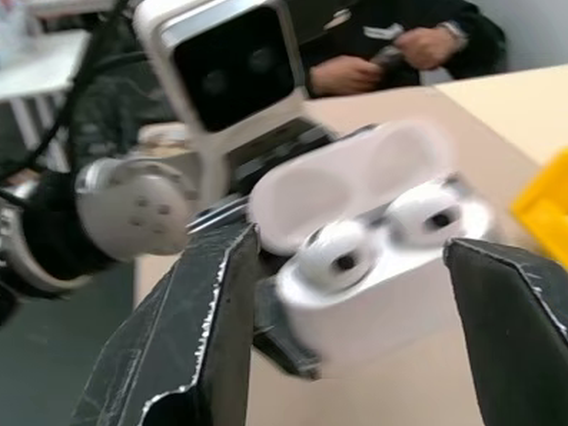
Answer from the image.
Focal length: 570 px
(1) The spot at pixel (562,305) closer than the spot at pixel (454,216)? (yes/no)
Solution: yes
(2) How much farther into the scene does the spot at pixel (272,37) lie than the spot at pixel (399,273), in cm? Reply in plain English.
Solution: Seen from the camera, the spot at pixel (272,37) lies further off than the spot at pixel (399,273) by about 6.2cm.
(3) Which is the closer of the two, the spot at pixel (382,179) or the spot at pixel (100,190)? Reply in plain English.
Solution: Between the spot at pixel (382,179) and the spot at pixel (100,190), the one more in the foreground is the spot at pixel (382,179).
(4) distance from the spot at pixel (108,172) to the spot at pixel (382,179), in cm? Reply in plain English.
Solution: Measured point to point, the spot at pixel (108,172) and the spot at pixel (382,179) are 19.3cm apart.
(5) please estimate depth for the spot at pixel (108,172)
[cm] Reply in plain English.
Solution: The distance from the camera to the spot at pixel (108,172) is 28.9cm.
